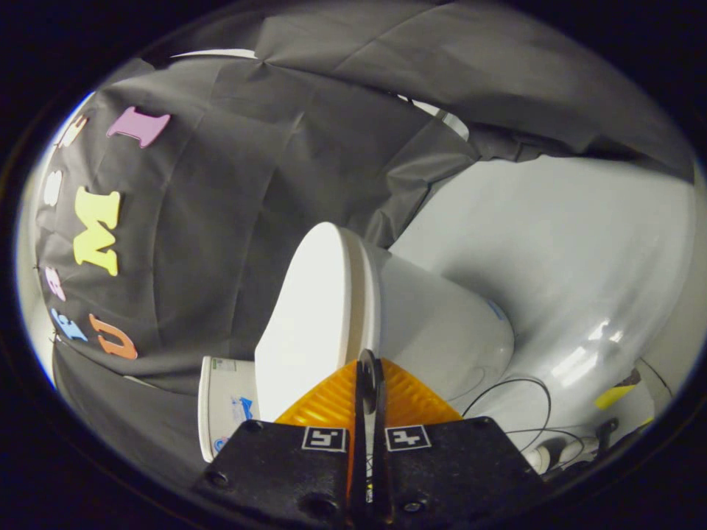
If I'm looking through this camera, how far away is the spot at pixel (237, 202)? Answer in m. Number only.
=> 0.815
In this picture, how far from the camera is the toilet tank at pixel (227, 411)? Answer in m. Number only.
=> 0.387
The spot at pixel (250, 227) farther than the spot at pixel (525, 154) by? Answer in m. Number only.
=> 0.409
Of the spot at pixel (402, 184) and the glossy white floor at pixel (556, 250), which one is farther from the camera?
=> spot at pixel (402, 184)
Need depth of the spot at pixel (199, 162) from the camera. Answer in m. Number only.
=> 0.662
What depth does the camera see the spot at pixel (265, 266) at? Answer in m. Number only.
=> 0.997
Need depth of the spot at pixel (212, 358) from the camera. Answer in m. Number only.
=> 0.546
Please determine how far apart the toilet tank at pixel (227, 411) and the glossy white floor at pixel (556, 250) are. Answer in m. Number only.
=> 0.847
